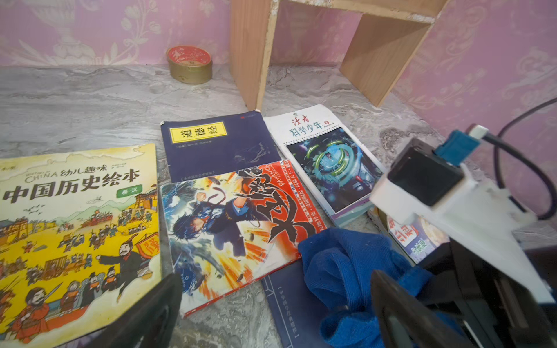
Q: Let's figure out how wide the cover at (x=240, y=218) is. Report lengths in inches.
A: Around 5.7 in
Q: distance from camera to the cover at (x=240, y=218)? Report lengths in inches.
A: Around 10.6 in
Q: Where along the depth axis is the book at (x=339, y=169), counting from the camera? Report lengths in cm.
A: Around 38.5 cm
